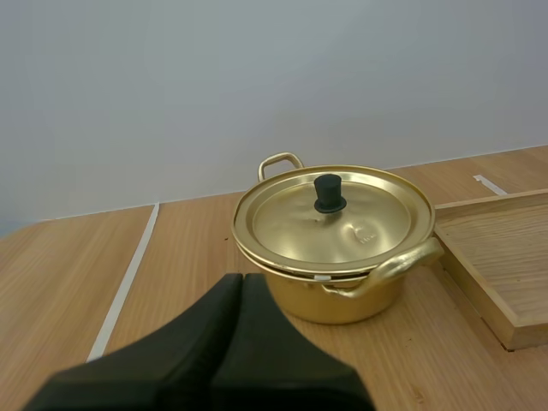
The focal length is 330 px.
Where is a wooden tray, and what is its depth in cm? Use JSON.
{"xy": [493, 237], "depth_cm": 32.6}
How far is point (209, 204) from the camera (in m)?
0.479
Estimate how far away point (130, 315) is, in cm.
31.1
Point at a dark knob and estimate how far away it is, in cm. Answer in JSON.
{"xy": [330, 201], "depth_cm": 27.8}
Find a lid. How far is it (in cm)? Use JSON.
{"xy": [330, 220], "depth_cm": 27.1}
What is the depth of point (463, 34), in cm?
41.6
